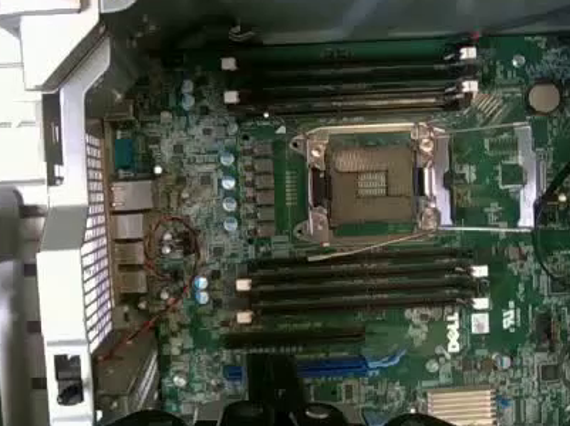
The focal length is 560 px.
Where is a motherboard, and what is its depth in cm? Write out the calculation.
Pixel: (324, 206)
Edge pixels: (346, 45), (350, 408)
Size in pixels = √((350 - 346)² + (408 - 45)²) = 363 px
Physical size ≈ 23.6 cm
Distance = focal length · physical size / size in pixels = 560 · 23.6 / 363 = 36.4 cm
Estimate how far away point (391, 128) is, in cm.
35.8
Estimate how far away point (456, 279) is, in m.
0.359
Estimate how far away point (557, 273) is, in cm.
36.2
